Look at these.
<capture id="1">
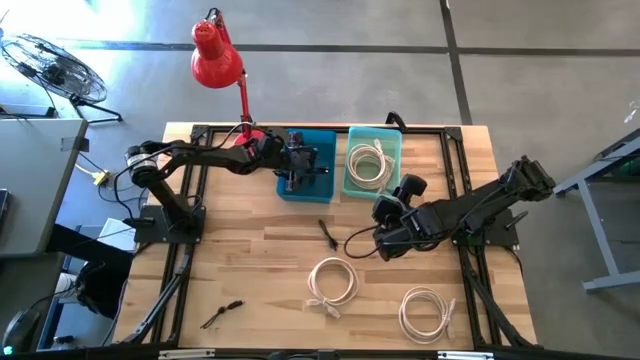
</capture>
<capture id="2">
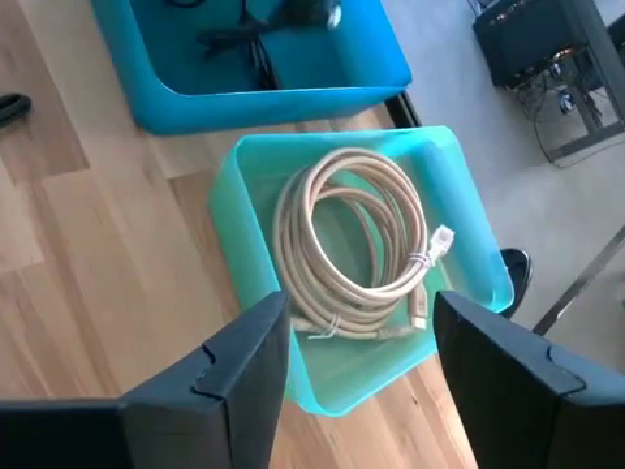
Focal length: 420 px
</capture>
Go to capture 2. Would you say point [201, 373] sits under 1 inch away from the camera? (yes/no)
No
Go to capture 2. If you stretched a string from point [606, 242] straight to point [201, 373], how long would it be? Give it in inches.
134.1 inches
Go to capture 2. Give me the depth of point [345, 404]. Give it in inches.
10.5 inches
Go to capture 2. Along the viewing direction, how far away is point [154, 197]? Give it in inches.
12.0 inches
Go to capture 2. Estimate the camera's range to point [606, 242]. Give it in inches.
110.2 inches
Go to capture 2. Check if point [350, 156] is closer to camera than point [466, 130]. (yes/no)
Yes
